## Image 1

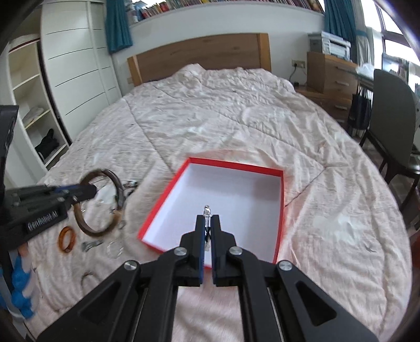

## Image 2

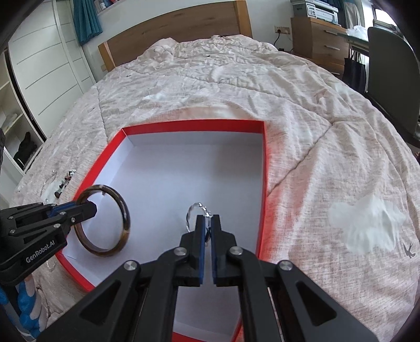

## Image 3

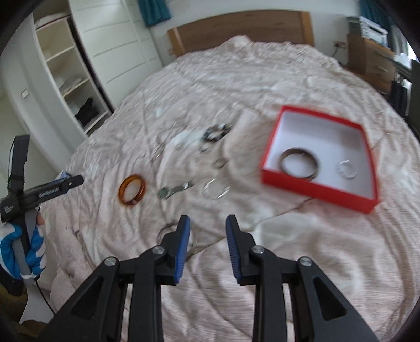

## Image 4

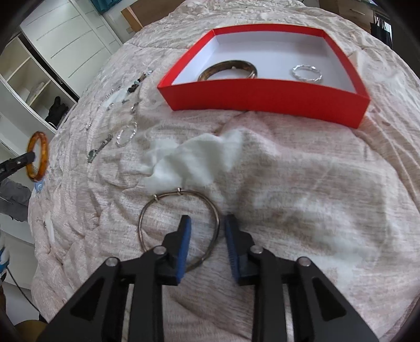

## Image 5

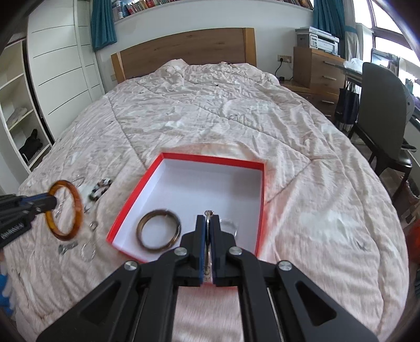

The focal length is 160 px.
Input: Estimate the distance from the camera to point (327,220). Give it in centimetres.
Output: 19.8
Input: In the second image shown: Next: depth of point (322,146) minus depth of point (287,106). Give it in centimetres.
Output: -5.7
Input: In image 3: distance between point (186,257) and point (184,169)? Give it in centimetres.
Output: 16.6
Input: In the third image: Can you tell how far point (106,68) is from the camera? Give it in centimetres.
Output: 94.2
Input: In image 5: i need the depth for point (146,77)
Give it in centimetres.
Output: 112.4
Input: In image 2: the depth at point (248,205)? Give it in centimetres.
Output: 14.2
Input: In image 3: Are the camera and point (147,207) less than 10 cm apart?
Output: no
